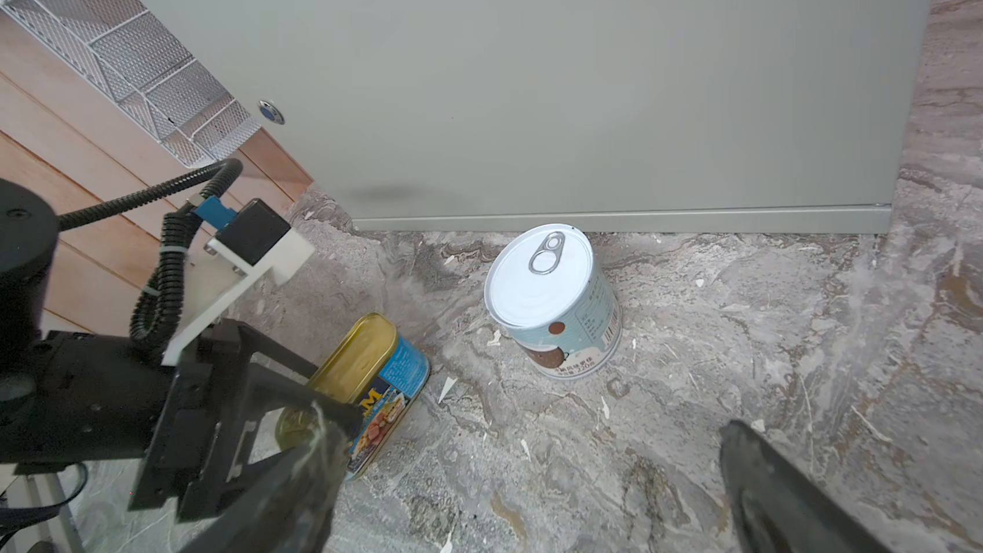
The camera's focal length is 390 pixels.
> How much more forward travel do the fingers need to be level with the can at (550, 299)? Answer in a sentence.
Counting only the direction the gripper points, the can at (550, 299) is ahead of the jaw tips by 12.2 centimeters.
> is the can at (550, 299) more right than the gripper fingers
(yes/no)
yes
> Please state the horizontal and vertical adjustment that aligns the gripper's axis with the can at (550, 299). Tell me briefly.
The gripper should go 1.5 centimeters right and 5.3 centimeters down.
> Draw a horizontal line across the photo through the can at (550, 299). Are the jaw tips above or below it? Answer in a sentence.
In the photo, the jaw tips are below the can at (550, 299).
